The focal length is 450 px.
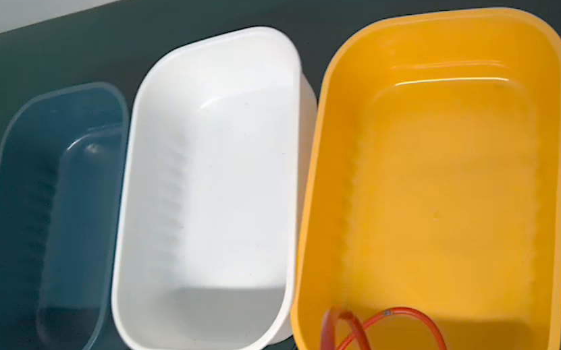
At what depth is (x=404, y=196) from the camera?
0.352 metres

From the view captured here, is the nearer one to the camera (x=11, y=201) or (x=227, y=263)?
(x=227, y=263)

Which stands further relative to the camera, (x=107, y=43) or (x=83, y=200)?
(x=107, y=43)

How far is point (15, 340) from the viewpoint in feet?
1.484

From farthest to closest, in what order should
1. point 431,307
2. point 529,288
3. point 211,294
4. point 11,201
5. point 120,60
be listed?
point 120,60, point 11,201, point 211,294, point 431,307, point 529,288

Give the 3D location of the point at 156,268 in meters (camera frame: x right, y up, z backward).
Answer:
(-0.107, -0.079, -0.410)

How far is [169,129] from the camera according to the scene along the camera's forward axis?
44.7 centimetres

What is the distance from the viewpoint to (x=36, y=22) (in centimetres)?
66.2

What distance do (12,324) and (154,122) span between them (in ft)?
0.776

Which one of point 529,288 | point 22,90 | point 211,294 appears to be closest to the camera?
point 529,288

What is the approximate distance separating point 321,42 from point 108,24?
291mm

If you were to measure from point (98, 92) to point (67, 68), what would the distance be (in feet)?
0.564

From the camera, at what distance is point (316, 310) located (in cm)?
31.5

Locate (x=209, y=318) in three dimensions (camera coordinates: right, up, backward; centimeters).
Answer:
(-6.0, -12.0, -39.8)

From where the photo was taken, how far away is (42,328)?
47.7cm

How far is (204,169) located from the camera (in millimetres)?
447

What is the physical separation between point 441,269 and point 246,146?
0.205 m

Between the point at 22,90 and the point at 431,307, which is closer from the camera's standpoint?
the point at 431,307

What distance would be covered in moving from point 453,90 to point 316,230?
0.152 meters

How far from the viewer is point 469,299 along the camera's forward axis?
0.308 m

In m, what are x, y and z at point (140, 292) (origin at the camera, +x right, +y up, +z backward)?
(-0.116, -0.095, -0.391)

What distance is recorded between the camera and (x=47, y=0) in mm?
625

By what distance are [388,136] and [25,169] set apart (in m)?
0.376
